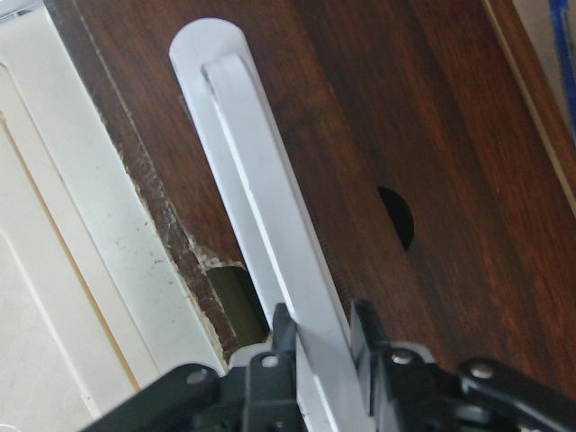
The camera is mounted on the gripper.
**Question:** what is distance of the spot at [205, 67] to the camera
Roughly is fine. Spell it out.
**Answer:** fourteen centimetres

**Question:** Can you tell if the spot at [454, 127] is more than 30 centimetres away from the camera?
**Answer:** no

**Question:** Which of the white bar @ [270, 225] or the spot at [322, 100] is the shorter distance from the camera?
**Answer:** the white bar @ [270, 225]

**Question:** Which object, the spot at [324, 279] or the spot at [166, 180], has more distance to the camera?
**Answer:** the spot at [166, 180]

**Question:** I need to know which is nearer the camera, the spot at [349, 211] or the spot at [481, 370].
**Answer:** the spot at [481, 370]

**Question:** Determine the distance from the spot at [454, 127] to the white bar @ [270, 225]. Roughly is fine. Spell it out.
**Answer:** twelve centimetres

